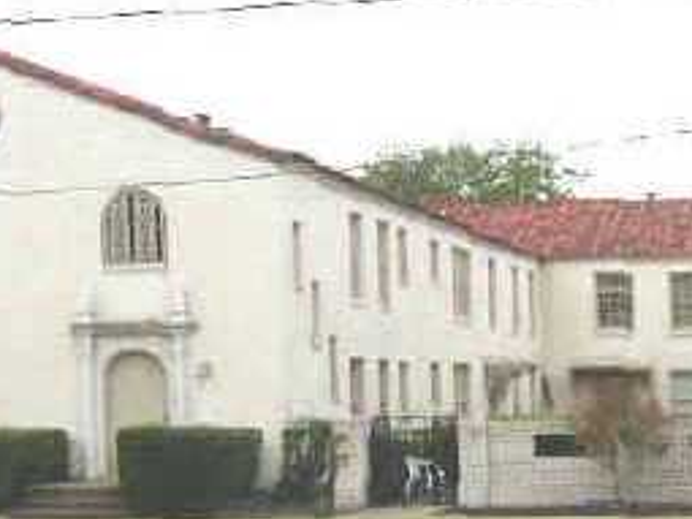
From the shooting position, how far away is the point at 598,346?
5013cm

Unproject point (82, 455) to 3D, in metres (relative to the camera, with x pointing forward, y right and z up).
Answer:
(32.69, -4.14, -3.07)

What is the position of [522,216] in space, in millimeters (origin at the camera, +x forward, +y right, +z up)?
(53569, 4568, 1124)

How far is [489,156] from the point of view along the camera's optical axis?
79.2m

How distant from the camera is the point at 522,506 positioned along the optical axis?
3078cm

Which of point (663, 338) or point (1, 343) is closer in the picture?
point (1, 343)

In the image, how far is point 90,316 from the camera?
3263 cm

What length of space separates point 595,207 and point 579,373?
16.4 ft

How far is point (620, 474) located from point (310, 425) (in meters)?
4.86

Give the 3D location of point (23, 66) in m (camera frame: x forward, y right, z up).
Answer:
(33.11, -5.14, 3.07)

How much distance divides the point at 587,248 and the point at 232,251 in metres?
20.1

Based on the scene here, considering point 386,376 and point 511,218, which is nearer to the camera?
point 386,376

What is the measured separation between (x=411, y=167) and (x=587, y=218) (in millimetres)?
27069

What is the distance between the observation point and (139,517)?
30.1 m

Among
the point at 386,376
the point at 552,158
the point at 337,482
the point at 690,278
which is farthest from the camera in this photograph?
the point at 552,158

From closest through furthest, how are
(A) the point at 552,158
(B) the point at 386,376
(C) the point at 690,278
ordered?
(B) the point at 386,376
(C) the point at 690,278
(A) the point at 552,158

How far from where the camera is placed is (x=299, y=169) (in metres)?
32.7

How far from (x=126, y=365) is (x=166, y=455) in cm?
348

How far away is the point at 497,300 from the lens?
152 feet

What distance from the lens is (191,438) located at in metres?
29.8

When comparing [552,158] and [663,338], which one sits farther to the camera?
[552,158]

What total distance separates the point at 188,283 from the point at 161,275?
486 mm

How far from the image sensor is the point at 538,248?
5135cm
